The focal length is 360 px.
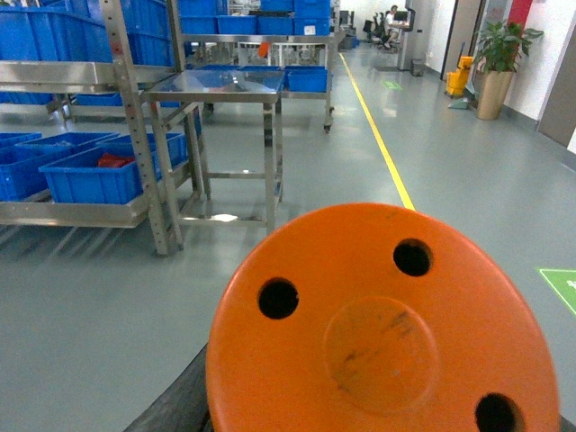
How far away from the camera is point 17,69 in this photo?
121.0 cm

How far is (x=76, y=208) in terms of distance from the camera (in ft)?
4.935

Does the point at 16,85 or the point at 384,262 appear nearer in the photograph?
the point at 384,262

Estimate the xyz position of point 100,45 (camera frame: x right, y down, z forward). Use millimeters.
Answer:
(-745, -688, 1377)

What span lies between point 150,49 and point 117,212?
82.3cm

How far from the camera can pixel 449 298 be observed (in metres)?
0.074

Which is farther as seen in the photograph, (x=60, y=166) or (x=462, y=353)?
(x=60, y=166)

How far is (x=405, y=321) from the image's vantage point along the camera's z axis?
0.242 feet

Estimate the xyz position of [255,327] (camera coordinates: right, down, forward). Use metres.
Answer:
(-0.008, 0.021, 0.074)

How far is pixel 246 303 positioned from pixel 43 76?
59.47 inches

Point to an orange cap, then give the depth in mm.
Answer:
(378, 333), 73 mm

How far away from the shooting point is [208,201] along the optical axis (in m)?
2.352

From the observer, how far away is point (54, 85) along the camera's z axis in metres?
1.234

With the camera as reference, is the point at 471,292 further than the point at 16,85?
No

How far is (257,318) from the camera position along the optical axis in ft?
0.246

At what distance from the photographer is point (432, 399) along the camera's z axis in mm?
66

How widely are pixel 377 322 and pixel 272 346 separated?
0.022 m
